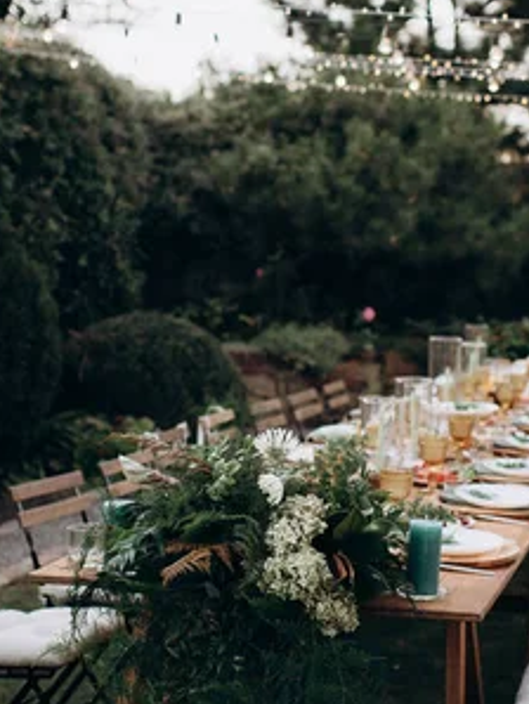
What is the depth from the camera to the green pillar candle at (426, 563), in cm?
313.5
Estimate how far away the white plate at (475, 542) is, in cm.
358.1
